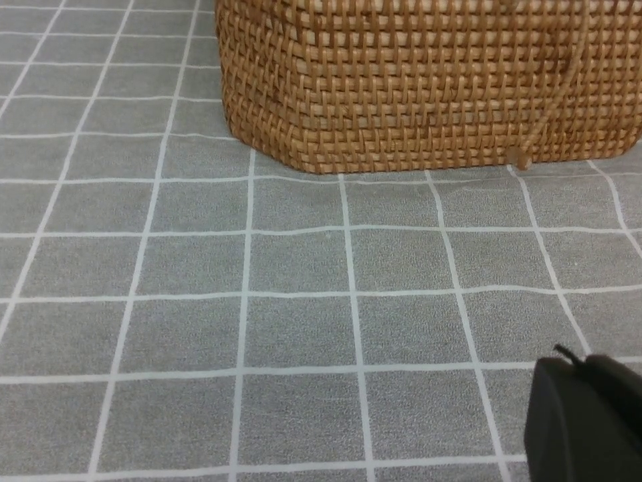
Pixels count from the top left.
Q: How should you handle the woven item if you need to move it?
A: Grip it gently but firmly and lift it evenly, so that the woven strands don't get bent or snagged.
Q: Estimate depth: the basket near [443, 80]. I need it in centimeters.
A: 29.8
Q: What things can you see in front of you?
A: I can see a woven brown basket, a grey tiled surface with pale lines, and part of a dark object at the lower right edge.
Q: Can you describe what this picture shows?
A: It shows a grey tiled surface with light grout lines, a brown woven basket partly in view at the top, and a dark object poking in at the bottom right corner.
